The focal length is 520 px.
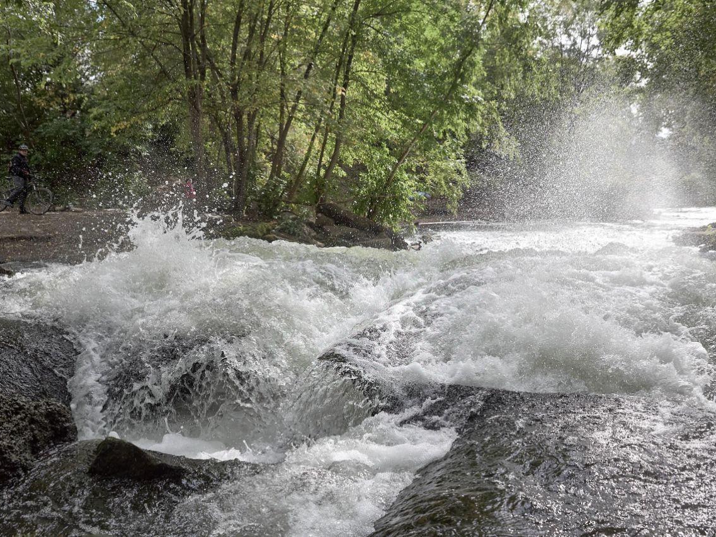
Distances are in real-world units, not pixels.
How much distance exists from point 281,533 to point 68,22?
11564 mm

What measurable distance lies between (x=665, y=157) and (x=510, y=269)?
31372 mm

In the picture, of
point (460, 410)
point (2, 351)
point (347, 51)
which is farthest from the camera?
point (347, 51)

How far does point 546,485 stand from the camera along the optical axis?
2539mm

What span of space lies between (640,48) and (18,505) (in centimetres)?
1515

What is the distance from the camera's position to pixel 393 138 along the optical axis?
40.9 ft

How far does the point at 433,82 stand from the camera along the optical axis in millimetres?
11158

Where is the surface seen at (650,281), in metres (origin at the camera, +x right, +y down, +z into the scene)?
(3.30, 0.15, 5.73)

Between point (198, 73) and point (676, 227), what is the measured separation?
16.5 metres

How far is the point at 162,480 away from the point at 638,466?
2684mm

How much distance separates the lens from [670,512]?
7.50 feet

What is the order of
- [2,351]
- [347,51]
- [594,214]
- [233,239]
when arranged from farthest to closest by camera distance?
[594,214], [347,51], [233,239], [2,351]

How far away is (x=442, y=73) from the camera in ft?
36.5

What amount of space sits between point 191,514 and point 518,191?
27024 mm

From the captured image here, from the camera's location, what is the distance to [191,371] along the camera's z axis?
446cm

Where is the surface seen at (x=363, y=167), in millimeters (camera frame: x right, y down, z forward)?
(216, -3652, 18736)

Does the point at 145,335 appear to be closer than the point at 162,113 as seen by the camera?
Yes

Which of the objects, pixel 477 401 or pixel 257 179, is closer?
pixel 477 401

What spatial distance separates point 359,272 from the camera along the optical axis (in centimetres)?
741

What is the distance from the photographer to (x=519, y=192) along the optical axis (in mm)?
27468

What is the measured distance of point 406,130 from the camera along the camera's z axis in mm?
12018

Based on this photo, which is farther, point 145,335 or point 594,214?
point 594,214

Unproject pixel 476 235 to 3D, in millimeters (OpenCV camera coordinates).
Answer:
(4058, -1122, 17572)
